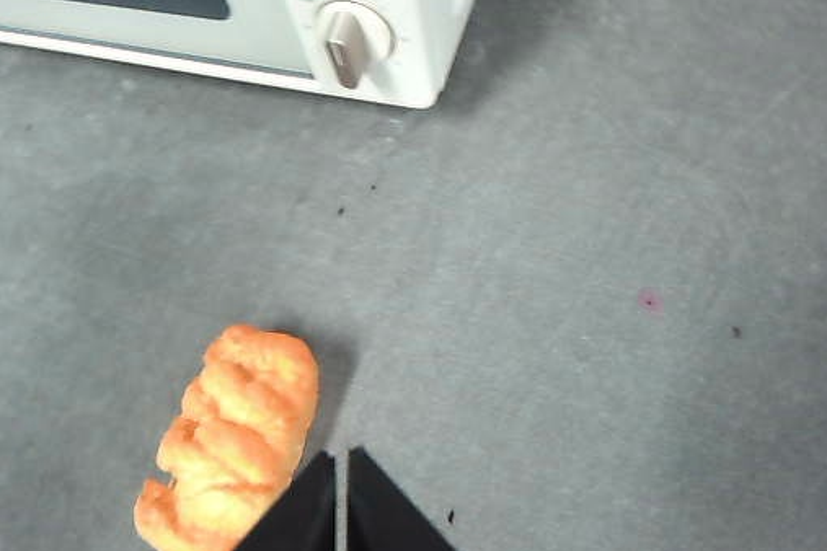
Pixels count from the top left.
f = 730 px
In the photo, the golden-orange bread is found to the left of the gripper.
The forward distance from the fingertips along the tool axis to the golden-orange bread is 16.4 cm.
